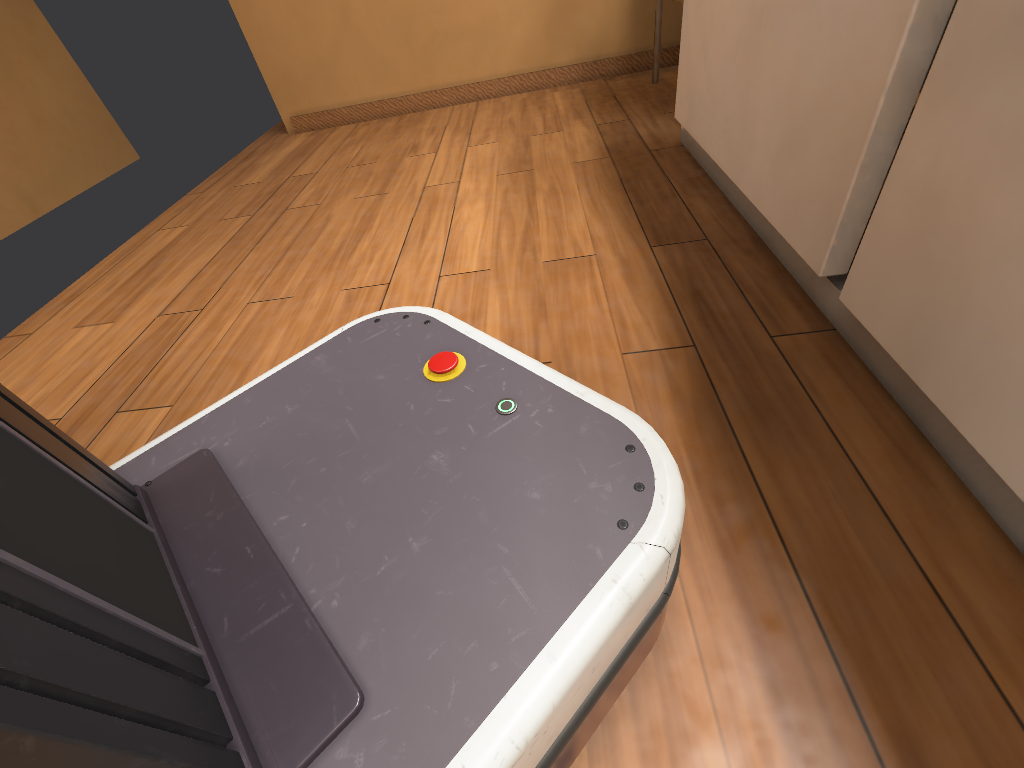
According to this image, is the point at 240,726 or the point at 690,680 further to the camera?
the point at 690,680

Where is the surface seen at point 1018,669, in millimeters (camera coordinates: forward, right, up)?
(440, 486, -274)

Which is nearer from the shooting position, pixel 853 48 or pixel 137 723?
pixel 137 723

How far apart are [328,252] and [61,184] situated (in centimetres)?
194.9

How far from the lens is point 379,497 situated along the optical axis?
1.287ft

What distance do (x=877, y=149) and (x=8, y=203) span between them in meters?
3.054

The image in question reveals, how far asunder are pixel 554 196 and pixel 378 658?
4.385 feet

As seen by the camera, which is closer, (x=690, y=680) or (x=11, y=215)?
(x=690, y=680)

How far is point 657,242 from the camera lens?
43.46 inches

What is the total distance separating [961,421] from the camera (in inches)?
20.46

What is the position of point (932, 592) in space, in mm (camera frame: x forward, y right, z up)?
(496, 455, -226)

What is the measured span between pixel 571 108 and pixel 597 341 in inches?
63.83

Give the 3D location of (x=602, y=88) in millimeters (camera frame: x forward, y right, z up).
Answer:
(2188, 432, 1410)

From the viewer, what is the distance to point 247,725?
27.9 centimetres

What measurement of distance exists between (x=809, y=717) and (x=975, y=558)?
27.5 centimetres

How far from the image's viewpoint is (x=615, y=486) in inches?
14.35

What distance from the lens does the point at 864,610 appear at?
0.494 m

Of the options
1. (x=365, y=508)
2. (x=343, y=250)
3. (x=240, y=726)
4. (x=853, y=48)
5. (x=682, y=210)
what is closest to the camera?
(x=240, y=726)

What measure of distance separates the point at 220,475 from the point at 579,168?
4.711 feet

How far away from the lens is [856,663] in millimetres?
463

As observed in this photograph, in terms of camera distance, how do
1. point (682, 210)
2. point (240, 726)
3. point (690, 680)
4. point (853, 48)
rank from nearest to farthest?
point (240, 726) → point (690, 680) → point (853, 48) → point (682, 210)

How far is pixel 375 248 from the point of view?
1.323 m

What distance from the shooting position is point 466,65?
2.301m
